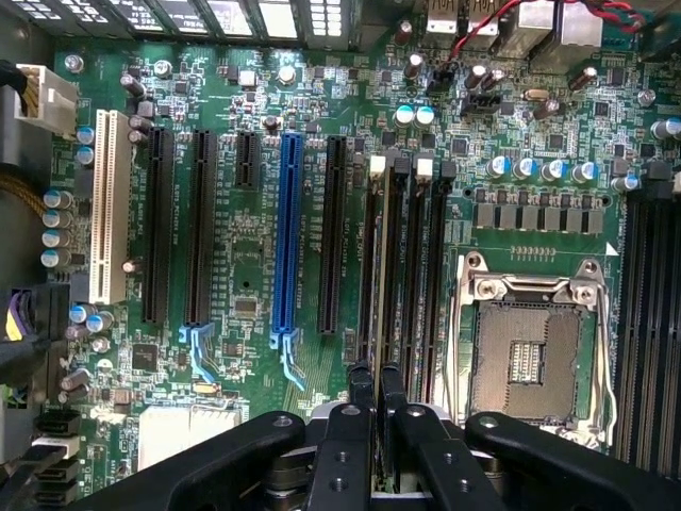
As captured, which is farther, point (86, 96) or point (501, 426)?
point (86, 96)

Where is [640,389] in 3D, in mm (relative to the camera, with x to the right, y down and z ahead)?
(143, 61, 197)

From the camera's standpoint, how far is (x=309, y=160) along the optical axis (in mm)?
197

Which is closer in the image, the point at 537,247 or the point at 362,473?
the point at 362,473

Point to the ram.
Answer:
[380,277]

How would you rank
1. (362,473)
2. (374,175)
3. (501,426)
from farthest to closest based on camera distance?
(374,175)
(501,426)
(362,473)

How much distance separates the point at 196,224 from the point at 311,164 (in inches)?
2.34

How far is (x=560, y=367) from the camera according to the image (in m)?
0.198

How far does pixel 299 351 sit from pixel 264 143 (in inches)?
3.93

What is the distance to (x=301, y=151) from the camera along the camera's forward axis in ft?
0.628

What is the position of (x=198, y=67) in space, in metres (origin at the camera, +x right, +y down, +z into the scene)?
(-0.066, -0.091, 0.195)

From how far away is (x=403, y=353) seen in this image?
0.197 metres

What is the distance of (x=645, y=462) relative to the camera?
19.8 centimetres

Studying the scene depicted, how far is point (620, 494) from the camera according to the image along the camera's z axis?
7.4 cm

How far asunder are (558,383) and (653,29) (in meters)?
0.167

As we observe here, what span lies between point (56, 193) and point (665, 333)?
0.955 feet

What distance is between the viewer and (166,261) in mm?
195

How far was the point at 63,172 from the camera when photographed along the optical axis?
0.196 meters
